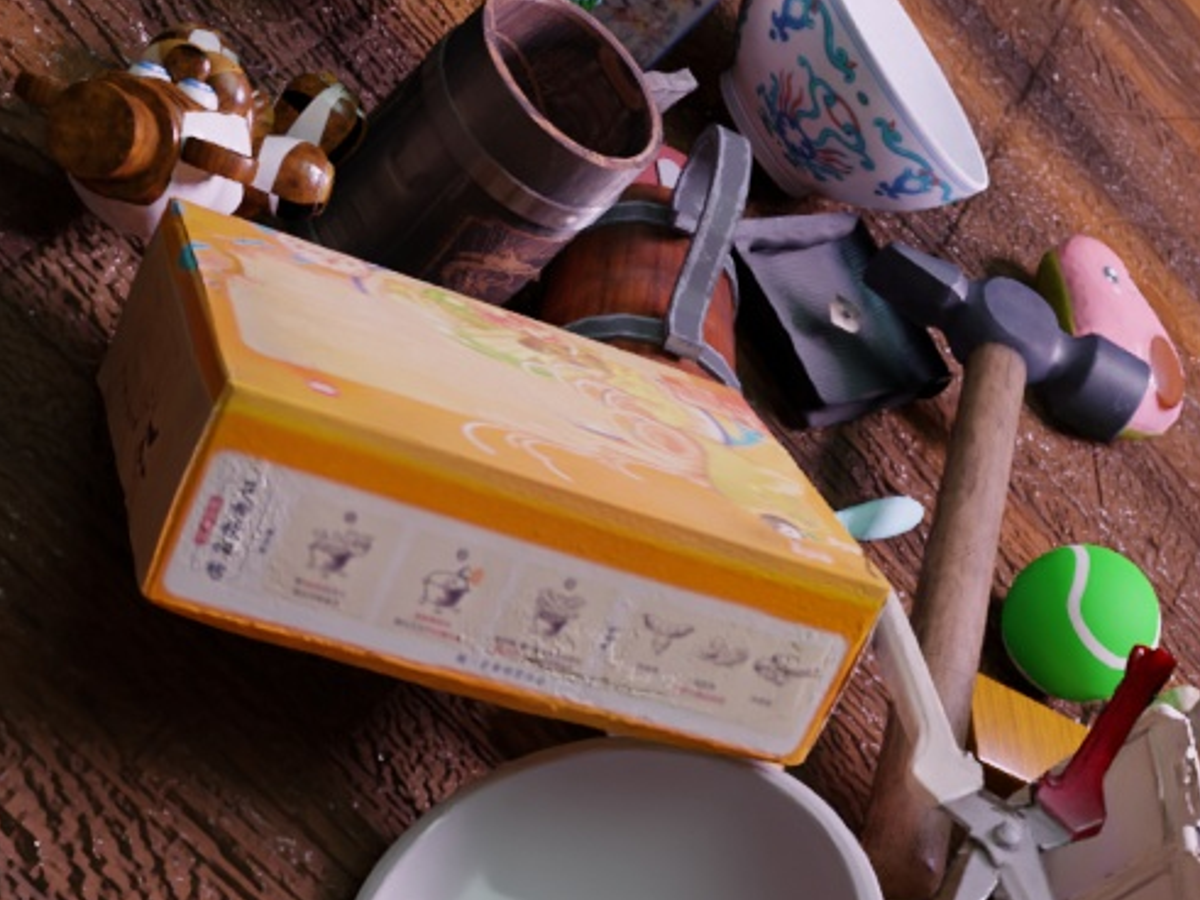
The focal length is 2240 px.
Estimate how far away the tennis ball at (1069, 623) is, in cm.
92.8
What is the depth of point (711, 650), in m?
0.738
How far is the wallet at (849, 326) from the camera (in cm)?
95.0
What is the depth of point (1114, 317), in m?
1.075
